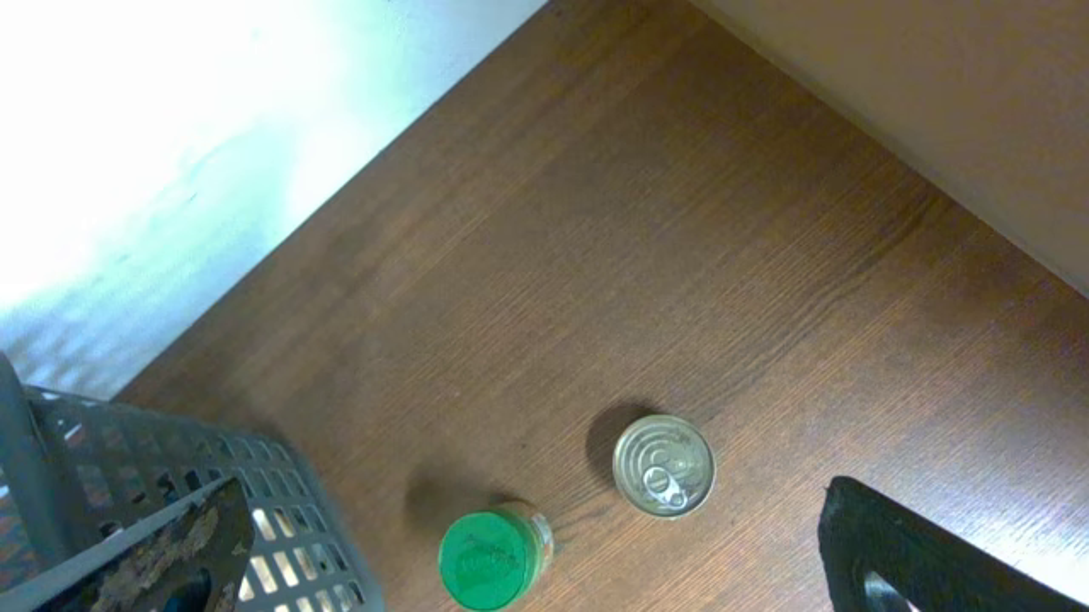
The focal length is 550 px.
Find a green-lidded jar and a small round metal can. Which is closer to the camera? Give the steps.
Green-lidded jar: pixel (497, 546), depth ≈ 37.9 cm
Small round metal can: pixel (664, 459), depth ≈ 41.7 cm
Compare the depths: 37.9 < 41.7
Closer: green-lidded jar
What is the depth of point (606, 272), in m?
0.496
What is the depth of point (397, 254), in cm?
55.3
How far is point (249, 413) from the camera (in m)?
0.549
